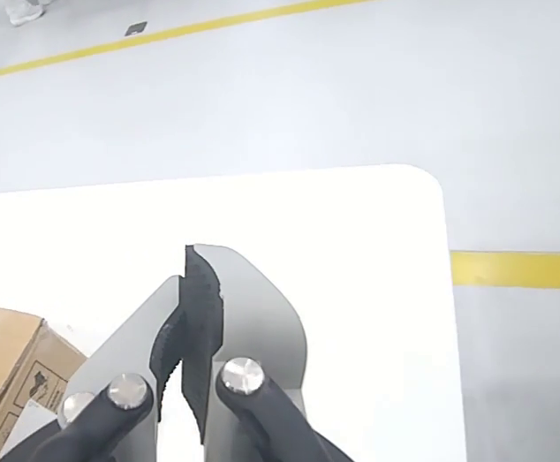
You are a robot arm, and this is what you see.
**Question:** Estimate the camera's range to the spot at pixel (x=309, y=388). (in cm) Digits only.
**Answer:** 38

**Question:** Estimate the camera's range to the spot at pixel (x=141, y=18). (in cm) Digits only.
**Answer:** 244

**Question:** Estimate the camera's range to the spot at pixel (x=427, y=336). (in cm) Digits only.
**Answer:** 40

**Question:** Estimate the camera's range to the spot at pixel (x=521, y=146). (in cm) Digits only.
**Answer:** 141

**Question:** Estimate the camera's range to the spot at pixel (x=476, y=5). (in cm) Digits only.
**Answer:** 192

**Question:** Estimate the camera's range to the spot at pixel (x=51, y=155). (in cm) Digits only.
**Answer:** 177

